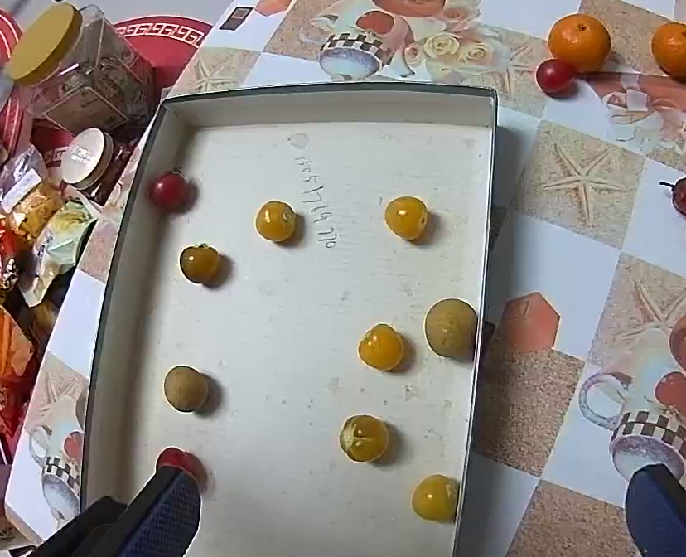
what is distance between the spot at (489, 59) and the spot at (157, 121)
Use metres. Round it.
0.21 m
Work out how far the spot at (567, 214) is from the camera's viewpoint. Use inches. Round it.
10 in
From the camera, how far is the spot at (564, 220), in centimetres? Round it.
25 cm
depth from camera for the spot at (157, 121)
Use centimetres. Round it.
30 cm
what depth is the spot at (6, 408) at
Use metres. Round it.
0.47 m
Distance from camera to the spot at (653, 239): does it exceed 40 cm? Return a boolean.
false
